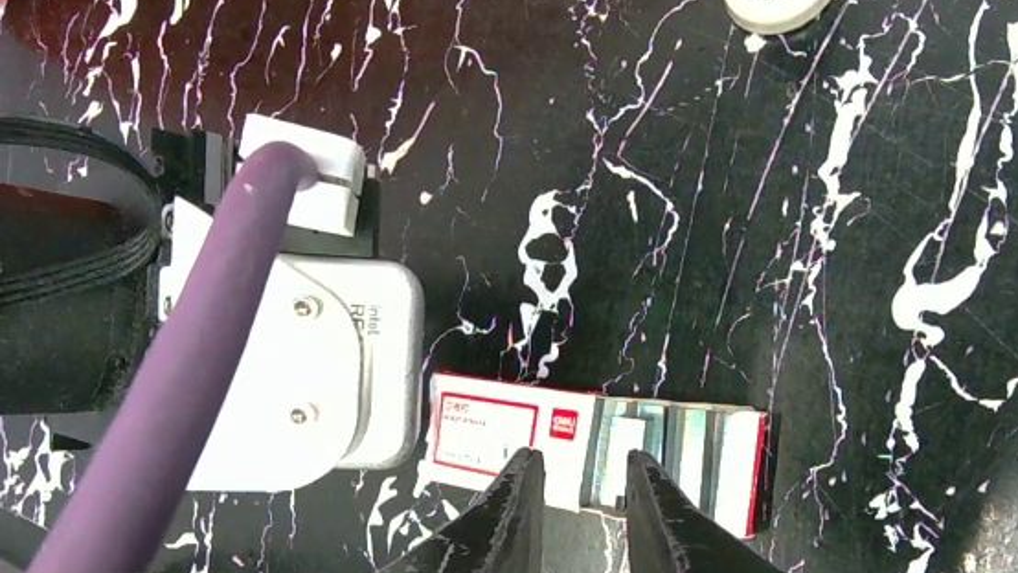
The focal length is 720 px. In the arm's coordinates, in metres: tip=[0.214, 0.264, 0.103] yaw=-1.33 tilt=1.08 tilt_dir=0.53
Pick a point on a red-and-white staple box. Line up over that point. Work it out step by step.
Red-and-white staple box: pixel (498, 438)
Spot straight below the gripper: (712, 474)
Gap right in the picture: about -0.075 m
Gap up in the picture: about 0.013 m
Picture right, in the arm's axes = (cos(yaw), sin(yaw)) = (cos(-1.33), sin(-1.33)) = (0.238, -0.971)
Picture up, in the arm's axes = (-sin(yaw), cos(yaw)) = (0.971, 0.238)
Move = gap right * picture right + gap up * picture up = -0.075 * (0.238, -0.971) + 0.013 * (0.971, 0.238) = (-0.005, 0.076) m
New position = tip + move = (0.214, 0.264) + (-0.005, 0.076) = (0.209, 0.340) m
Length of the move = sqrt((-0.005)^2 + 0.076^2) = 0.076 m
Lined up before the move (within 0.02 m)? 0.076 >= 0.02, so no
